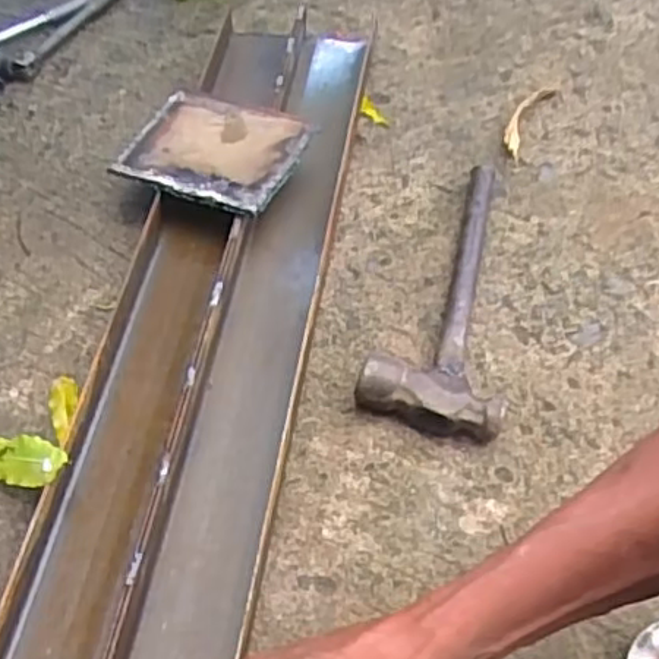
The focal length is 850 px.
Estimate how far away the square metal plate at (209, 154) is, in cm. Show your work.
Edges: (140, 131), (290, 175)
Physical span ≈ 13.5 cm
Span in pixels = √((290 − 140)² + (175 − 131)²) = 156 px
Distance from the camera = focal length × physical span / span in pixels = 850 × 13.5 / 156 = 73.6 cm
